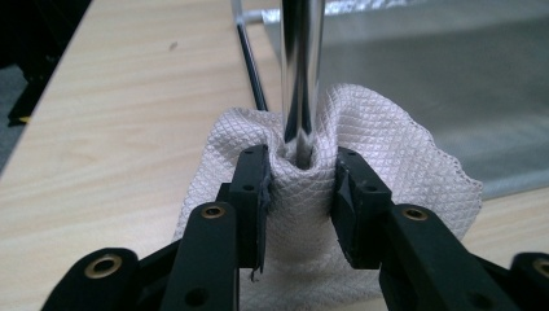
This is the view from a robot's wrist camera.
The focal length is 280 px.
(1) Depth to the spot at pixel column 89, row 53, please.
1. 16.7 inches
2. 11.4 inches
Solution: 2
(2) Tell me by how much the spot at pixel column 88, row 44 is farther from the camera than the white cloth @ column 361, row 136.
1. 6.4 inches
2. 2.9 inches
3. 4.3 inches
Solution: 1
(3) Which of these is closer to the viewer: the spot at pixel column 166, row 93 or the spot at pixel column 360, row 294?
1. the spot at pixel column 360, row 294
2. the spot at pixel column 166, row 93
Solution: 1
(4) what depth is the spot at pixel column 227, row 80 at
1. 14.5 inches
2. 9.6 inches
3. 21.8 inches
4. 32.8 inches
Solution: 2
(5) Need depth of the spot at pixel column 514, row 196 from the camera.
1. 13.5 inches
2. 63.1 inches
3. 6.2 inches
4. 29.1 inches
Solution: 3
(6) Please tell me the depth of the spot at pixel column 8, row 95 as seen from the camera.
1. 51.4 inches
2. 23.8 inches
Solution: 1
